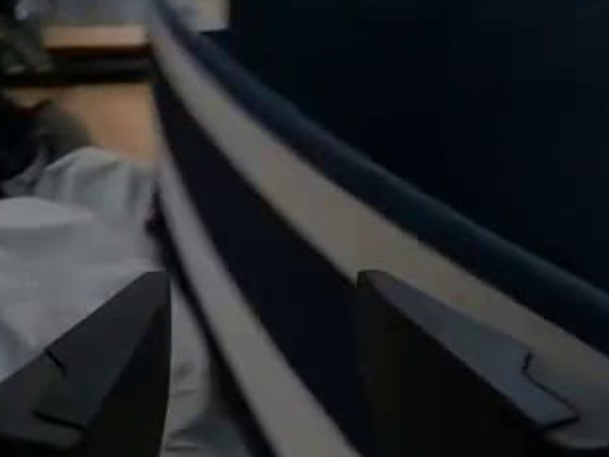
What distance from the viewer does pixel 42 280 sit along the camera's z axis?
308 millimetres

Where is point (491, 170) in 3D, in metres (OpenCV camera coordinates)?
(0.132, -0.043, 0.486)

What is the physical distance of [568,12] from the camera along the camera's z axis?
429 mm

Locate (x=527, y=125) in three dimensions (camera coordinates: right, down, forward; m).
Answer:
(0.148, -0.071, 0.459)

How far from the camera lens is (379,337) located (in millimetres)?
98

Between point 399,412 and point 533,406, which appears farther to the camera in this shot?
point 399,412

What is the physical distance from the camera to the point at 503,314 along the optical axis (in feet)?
0.420

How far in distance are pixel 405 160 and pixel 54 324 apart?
340 millimetres

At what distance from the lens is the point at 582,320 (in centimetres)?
11.9

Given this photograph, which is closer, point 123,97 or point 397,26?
point 397,26

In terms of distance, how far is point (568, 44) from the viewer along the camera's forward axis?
429 mm

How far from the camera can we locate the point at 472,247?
0.432 ft

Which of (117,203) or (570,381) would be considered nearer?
(570,381)

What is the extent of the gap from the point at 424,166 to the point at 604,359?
17.08 inches

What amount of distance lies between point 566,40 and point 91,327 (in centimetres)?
42.2

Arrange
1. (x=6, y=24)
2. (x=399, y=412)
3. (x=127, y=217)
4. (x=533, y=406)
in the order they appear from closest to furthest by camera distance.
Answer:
1. (x=533, y=406)
2. (x=399, y=412)
3. (x=127, y=217)
4. (x=6, y=24)

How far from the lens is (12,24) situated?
0.655m

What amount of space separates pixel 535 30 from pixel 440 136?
10.8 centimetres

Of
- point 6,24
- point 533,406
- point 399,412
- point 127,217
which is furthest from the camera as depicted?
point 6,24

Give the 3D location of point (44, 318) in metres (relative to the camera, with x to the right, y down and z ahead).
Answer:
(-0.125, 0.044, 0.296)

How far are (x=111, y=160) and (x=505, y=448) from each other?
15.54 inches

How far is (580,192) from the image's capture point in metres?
0.430
